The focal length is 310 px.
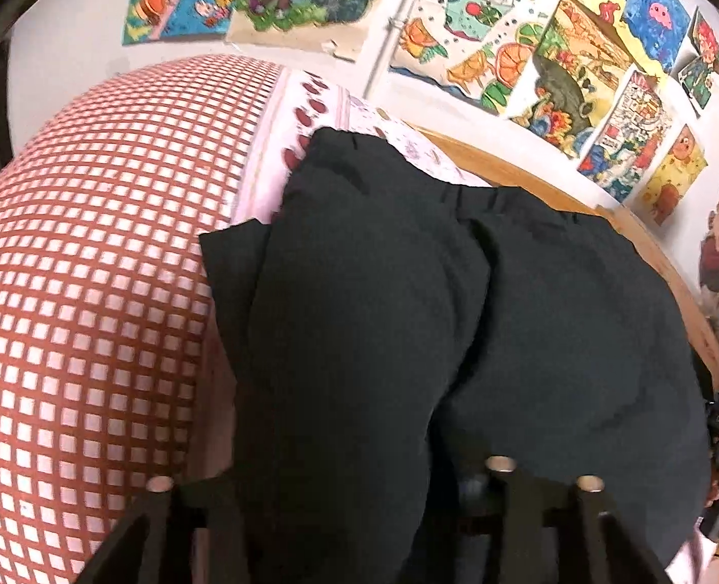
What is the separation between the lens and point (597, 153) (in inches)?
23.00

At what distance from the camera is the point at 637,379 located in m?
0.119

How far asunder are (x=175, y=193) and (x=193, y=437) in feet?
0.361

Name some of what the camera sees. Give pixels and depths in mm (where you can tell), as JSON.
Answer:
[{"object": "red-and-white checked cover", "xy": [98, 277]}, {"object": "large dark navy garment", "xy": [429, 328], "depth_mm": 104}]

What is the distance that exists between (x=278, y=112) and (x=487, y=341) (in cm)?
20.4

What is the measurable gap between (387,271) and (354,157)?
89 millimetres

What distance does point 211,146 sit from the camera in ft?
0.495

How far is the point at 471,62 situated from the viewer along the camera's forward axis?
465mm

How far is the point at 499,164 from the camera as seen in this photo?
22.75 inches

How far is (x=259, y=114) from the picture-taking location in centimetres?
18.5

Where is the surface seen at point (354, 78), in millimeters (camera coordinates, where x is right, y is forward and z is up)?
(-13, 498, 409)

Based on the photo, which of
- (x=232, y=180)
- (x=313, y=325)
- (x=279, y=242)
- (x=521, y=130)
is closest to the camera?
(x=313, y=325)

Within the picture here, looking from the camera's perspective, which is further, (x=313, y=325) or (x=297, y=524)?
(x=313, y=325)

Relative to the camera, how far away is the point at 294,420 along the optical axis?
3.08 inches

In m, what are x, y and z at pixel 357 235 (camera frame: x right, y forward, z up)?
(-0.001, 0.116, 0.021)

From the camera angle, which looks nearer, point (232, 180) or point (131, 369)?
point (131, 369)

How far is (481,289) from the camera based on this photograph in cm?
12.8

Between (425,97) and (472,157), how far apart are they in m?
0.155
